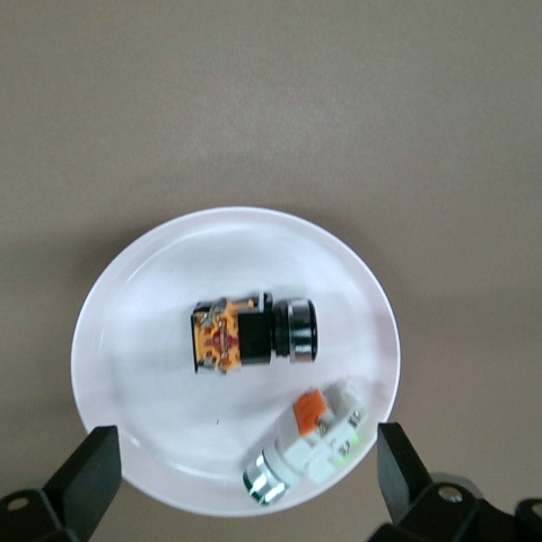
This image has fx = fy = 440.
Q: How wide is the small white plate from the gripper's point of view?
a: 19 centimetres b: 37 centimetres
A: a: 19 centimetres
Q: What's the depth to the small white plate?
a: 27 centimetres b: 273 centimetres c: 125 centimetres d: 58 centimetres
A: a: 27 centimetres
